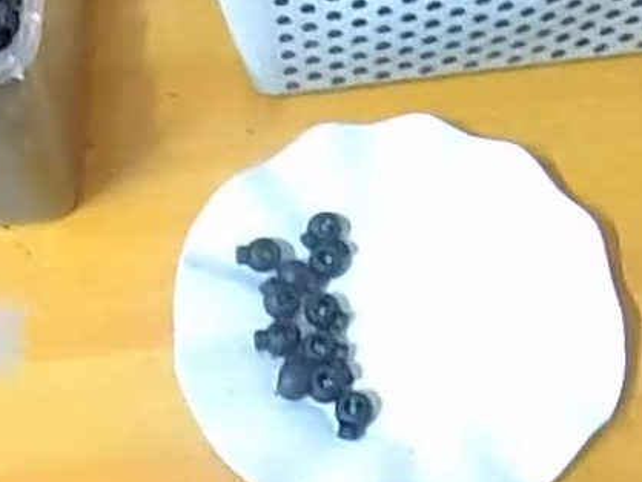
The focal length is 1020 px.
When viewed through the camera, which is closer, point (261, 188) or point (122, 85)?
point (261, 188)

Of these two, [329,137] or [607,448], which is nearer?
[607,448]

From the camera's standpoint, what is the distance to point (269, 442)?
424 mm

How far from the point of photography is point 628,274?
46.6 cm

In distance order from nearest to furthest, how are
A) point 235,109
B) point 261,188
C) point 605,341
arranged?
point 605,341 → point 261,188 → point 235,109

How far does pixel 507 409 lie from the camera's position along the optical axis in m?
0.43

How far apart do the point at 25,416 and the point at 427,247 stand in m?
0.19

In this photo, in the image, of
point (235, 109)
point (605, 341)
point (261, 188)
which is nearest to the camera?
point (605, 341)

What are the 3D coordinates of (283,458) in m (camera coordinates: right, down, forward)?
(-0.015, 0.086, 0.422)

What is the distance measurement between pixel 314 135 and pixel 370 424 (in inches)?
5.29

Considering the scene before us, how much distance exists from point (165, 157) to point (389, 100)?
4.64 inches

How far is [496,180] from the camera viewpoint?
0.46 m

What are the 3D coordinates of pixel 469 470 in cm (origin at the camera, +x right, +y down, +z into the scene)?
(5.9, 9.1, 41.4)

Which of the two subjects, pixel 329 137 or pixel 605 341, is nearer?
pixel 605 341

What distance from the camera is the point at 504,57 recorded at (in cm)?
49.9

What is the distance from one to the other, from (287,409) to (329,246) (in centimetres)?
7.5

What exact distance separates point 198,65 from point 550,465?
0.894 feet

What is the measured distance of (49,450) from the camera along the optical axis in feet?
1.47

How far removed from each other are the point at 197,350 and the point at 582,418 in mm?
160

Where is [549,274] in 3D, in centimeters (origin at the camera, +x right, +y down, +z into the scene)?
(10.0, 1.4, 44.6)

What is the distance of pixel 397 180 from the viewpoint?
0.47m

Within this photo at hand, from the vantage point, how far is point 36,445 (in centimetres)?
44.8

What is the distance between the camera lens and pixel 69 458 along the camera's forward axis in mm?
444
